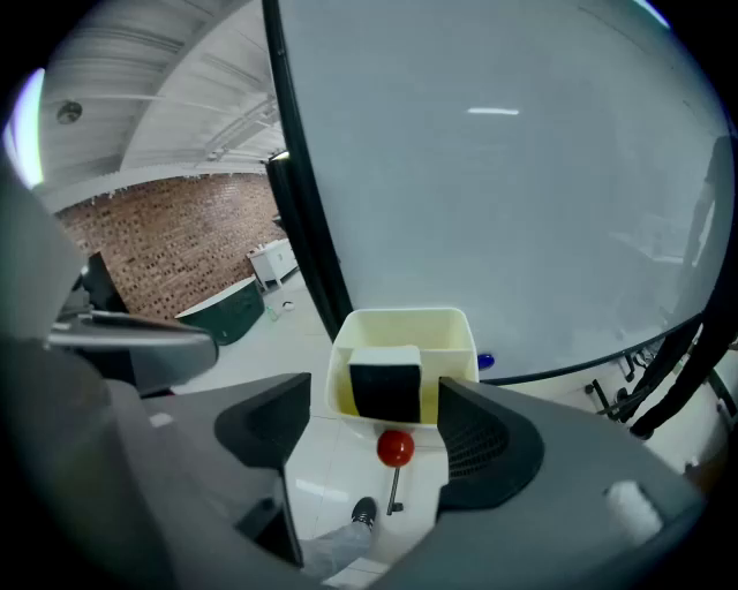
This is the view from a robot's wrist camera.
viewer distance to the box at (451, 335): 160 millimeters
